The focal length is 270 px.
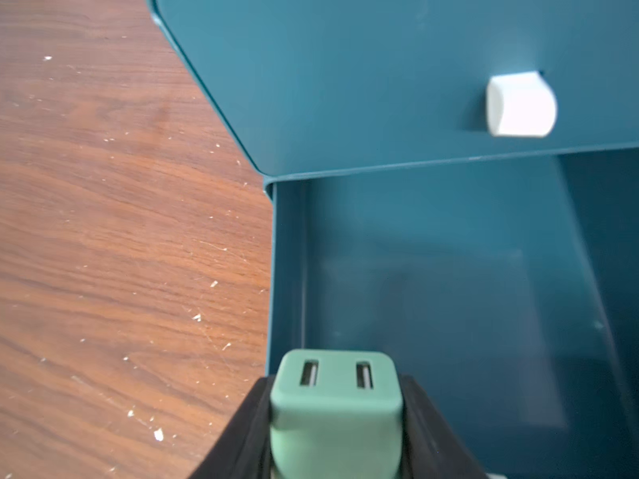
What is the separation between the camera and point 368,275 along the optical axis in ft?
0.590

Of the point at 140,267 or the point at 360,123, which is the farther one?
the point at 140,267

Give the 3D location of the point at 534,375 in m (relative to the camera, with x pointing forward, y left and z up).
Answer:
(0.150, -0.120, -0.071)

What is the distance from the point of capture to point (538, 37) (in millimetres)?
73

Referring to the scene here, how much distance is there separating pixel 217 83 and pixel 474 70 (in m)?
0.079

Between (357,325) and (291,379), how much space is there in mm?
103

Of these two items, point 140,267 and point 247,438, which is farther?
point 140,267

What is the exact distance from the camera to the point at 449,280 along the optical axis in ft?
0.567

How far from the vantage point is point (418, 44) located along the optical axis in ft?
0.246

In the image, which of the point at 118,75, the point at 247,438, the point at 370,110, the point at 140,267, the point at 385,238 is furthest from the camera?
the point at 118,75

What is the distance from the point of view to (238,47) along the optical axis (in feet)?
0.247

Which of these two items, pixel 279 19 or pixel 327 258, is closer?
pixel 279 19

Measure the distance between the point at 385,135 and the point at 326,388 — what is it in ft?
0.275

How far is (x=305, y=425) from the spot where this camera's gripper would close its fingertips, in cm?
2.9

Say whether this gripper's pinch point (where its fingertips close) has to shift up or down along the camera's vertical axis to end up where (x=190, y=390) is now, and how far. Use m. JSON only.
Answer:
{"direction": "down", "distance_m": 0.040}

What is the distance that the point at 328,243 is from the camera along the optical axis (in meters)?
0.190

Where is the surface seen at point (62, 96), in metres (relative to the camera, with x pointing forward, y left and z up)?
(0.299, 0.285, 0.147)

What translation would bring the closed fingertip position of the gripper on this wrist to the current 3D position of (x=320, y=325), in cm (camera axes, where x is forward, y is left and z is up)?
(7.9, 0.4, 0.0)

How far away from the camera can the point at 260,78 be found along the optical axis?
0.083 metres

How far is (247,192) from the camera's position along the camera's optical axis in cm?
22.2

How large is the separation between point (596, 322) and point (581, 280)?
0.077 feet

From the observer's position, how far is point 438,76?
8.3cm

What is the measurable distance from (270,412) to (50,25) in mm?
545

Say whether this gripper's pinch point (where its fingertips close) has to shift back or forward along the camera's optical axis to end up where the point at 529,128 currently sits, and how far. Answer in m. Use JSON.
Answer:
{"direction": "back", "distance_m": 0.017}

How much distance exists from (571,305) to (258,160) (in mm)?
194

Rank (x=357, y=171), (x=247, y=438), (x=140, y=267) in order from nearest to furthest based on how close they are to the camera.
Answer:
1. (x=247, y=438)
2. (x=357, y=171)
3. (x=140, y=267)

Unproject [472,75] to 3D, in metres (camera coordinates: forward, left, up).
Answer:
(0.083, -0.047, 0.047)
